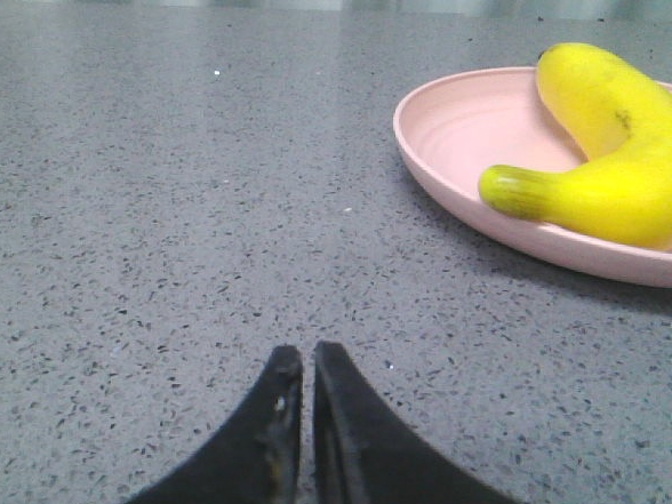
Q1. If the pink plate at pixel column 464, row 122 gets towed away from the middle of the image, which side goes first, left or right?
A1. right

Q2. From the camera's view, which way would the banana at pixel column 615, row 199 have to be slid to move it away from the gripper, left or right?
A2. right

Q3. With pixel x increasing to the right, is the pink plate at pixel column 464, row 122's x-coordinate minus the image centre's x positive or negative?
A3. positive

